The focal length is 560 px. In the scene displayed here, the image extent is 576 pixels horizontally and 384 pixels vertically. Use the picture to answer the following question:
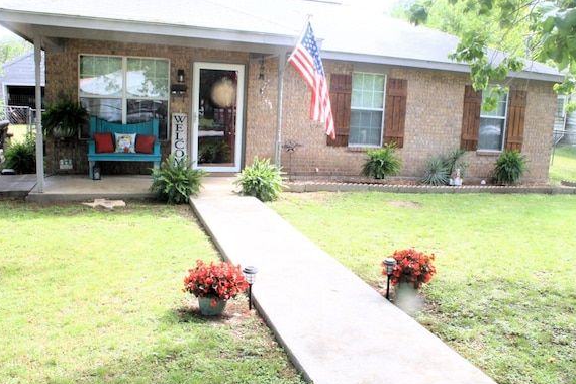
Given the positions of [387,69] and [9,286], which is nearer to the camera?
[9,286]

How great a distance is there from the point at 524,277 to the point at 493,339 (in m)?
1.79

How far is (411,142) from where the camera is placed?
40.3 feet

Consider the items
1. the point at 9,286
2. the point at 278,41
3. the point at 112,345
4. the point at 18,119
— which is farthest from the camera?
the point at 18,119

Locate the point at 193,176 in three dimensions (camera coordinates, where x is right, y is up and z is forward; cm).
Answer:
(-150, 25, 888)

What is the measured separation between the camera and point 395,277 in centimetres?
471

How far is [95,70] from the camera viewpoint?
34.2 feet

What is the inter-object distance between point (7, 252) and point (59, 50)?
546 centimetres

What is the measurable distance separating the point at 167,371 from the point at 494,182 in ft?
36.1

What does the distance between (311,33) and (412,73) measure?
13.1ft

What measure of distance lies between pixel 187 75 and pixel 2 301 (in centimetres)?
712

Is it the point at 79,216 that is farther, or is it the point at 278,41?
the point at 278,41

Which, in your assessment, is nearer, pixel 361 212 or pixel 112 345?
pixel 112 345

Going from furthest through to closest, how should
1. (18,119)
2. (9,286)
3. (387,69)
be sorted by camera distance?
(18,119), (387,69), (9,286)

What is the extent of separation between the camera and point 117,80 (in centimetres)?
1056

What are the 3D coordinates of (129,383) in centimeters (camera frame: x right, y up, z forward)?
(-92, -111, 324)

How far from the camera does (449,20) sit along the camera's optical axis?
2915 cm

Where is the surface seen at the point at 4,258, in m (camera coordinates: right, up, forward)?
(-2.82, -0.66, 5.61)

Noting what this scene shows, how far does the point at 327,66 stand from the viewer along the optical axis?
1145 centimetres

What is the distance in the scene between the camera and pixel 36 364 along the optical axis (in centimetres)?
346

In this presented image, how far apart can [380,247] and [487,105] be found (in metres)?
2.03

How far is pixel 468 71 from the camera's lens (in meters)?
12.2

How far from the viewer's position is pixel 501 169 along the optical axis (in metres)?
12.6
